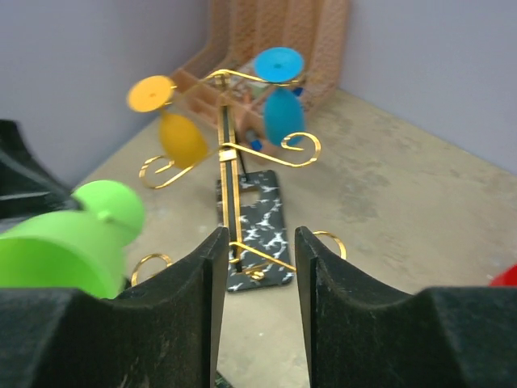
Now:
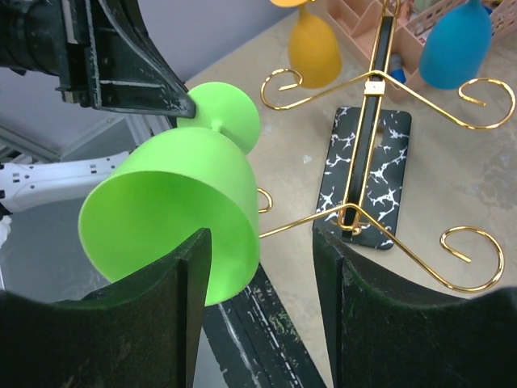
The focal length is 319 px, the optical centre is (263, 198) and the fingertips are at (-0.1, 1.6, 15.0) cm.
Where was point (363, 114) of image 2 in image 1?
[225, 176]
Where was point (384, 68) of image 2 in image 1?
[229, 140]
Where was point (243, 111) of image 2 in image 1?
[126, 200]
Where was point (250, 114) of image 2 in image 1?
[132, 200]
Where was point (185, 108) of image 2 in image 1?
[70, 207]
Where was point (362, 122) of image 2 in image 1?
[226, 182]
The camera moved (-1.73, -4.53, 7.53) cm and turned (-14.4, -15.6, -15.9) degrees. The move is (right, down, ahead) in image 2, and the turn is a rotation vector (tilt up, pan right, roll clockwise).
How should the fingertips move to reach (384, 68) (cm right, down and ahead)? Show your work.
Match in image 1: (229, 140)
Lens distortion: small
Without the rotation = (229, 140) rotated by (14.4, 15.6, 15.9) degrees = (348, 55)
Parallax in x = 348 - 384 = -36 px
Pixels from centre = 348 - 263 = 85 px
Depth = (focal length * move right - pixels from centre * move ahead) / parallax = (319 * (-1.73) - 85 * 7.53) / (-36) = (-551.87 - 640.05) / (-36) = -1191.92 / (-36) = 33.1 cm
Right of the camera ~ 12.6 cm
Down from the camera ~ -13.7 cm
From the fingertips = (right, down, depth) - fingertips = (12.6, -13.7, 33.1) - (-0.1, 1.6, 15.0) = (12.7, -15.3, 18.1) cm
Between the fingers? no
